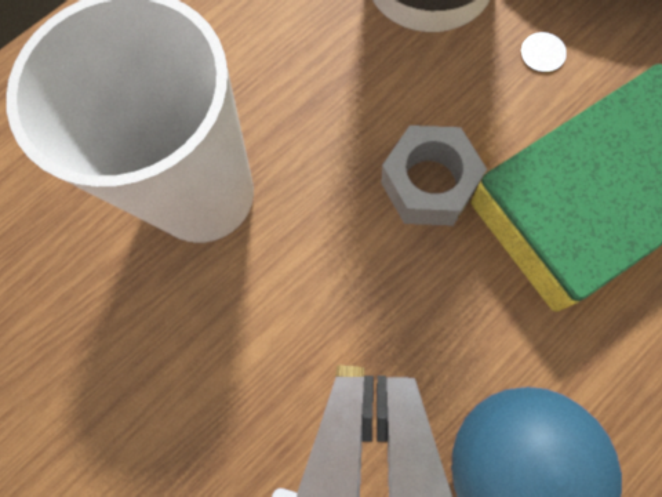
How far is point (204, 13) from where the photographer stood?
0.286m

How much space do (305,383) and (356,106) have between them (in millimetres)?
132

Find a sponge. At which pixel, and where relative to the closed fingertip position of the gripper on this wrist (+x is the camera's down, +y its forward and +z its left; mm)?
(611, 187), offset (-59, 80, -101)

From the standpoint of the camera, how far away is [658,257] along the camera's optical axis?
0.777 ft

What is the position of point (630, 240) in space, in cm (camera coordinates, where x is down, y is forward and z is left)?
(-0.3, 20.9, -11.7)

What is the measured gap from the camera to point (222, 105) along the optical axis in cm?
16.6

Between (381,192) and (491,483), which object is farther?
(381,192)

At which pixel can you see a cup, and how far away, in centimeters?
(135,113), 22.4 centimeters

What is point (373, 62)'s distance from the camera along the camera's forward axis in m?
0.272

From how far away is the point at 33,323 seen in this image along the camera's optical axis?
0.247 m

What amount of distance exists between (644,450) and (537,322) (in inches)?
2.54

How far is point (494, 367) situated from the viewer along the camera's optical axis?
0.229 metres

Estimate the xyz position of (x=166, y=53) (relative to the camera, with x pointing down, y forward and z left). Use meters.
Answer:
(-0.070, 0.200, 0.059)

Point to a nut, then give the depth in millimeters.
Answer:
[437,151], 245 millimeters

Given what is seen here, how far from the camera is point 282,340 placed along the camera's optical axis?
238mm

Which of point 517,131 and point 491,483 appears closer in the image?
point 491,483

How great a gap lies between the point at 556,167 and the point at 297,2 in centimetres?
15.8

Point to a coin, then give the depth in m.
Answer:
[542, 53], 0.265 m

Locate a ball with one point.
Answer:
(534,449)

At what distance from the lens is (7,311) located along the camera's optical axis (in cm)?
24.9

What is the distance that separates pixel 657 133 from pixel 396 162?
0.352 feet
